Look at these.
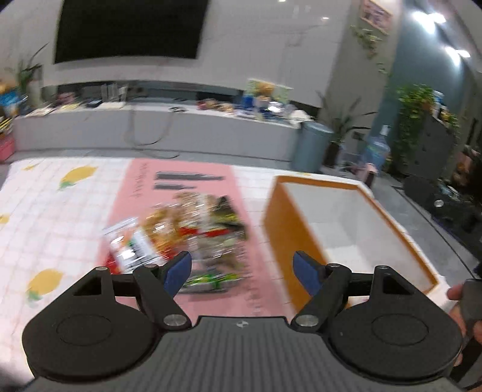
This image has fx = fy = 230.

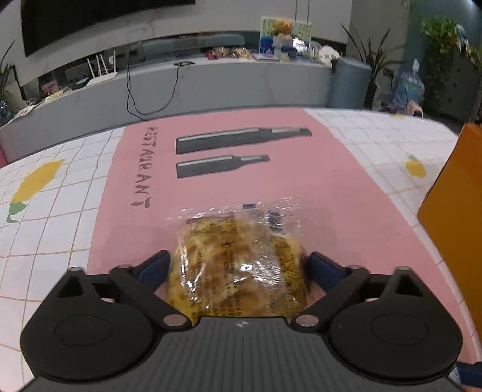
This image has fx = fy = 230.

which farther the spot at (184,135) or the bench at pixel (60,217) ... The spot at (184,135).
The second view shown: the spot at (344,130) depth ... 0.3 metres.
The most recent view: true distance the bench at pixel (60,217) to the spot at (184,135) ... 0.2 metres.
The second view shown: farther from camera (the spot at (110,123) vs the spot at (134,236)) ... The spot at (110,123).
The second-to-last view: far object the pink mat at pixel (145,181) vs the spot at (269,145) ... The spot at (269,145).
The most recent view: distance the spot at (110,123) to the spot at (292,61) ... 1.2 metres.
